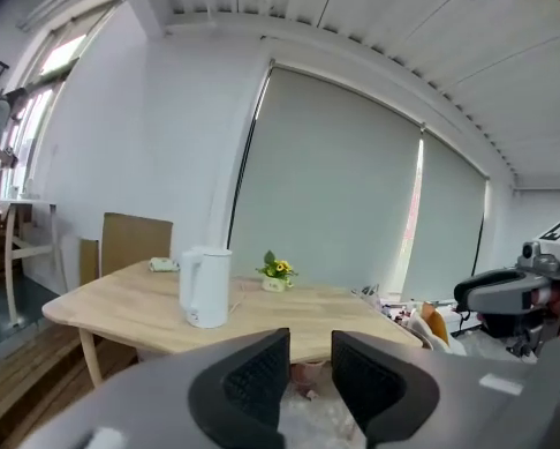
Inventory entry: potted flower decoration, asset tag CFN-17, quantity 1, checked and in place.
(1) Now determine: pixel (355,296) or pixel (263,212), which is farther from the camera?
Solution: Pixel (263,212).
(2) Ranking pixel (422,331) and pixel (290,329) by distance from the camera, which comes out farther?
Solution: Pixel (422,331).
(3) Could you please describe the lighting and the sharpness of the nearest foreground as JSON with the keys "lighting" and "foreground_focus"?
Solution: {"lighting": "bright indoor light", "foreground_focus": "slightly blurry"}
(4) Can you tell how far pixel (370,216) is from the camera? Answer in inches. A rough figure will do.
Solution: 59 in.
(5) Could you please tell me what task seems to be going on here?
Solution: Possibly a gripper approaching items on a table
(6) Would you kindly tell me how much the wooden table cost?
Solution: Sorry, the photo can't tell us its price.
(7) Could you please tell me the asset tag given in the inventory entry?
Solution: The asset tag given in the entry is CFN-17.
